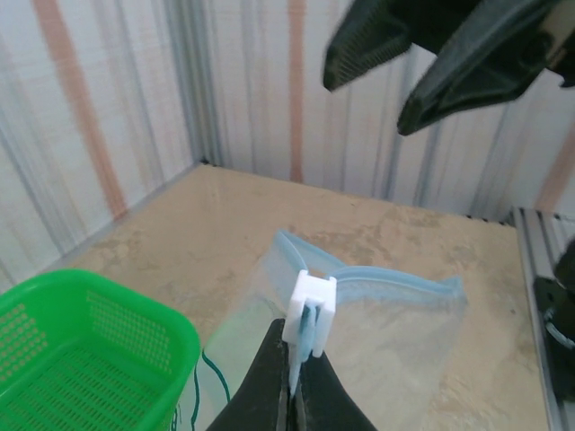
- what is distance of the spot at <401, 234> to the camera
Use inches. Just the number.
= 25.2
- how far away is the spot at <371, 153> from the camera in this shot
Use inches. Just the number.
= 30.2
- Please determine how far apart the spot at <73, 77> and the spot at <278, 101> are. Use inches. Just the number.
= 15.8
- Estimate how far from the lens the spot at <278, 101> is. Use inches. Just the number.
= 31.2
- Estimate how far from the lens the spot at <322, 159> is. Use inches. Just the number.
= 32.4
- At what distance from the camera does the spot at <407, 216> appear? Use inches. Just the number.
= 27.0
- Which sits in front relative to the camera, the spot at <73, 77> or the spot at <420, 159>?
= spot at <73, 77>
